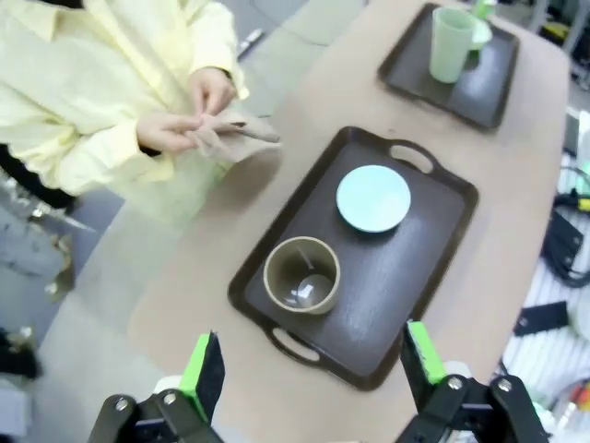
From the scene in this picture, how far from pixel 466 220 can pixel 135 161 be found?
54.0 centimetres

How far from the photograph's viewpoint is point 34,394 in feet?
4.602

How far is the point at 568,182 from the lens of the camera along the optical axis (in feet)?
2.153

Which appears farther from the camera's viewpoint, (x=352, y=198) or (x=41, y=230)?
(x=41, y=230)

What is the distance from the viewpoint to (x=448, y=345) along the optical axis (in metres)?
0.462

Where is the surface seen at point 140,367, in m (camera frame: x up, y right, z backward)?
(-0.676, -0.732, -1.386)

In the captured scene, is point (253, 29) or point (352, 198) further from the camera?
point (253, 29)

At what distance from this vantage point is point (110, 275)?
1.610 metres

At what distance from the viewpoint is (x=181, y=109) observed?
571mm

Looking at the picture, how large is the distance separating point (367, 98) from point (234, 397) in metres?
0.620

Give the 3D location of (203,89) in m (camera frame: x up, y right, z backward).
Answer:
(0.217, -0.144, -0.488)

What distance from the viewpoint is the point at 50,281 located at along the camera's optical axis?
1.561 m

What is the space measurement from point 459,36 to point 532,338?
62.1 cm

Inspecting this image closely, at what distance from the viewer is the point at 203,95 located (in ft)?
1.623

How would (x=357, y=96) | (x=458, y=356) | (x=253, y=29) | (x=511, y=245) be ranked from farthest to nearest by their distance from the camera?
(x=253, y=29) > (x=357, y=96) > (x=511, y=245) > (x=458, y=356)

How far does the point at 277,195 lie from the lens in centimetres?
60.3

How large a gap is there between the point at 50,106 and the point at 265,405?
586mm
